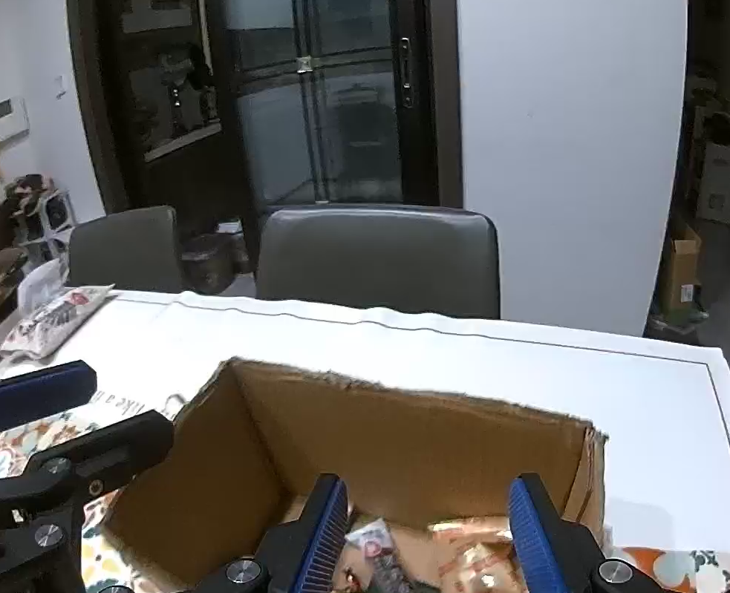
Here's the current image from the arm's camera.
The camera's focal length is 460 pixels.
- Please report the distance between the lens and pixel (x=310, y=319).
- 62.2cm
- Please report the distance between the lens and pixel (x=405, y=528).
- 31.6cm
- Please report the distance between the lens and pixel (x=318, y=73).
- 135.5cm
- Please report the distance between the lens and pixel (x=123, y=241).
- 89.3cm
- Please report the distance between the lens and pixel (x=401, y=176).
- 143.9cm
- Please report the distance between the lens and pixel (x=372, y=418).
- 26.5cm
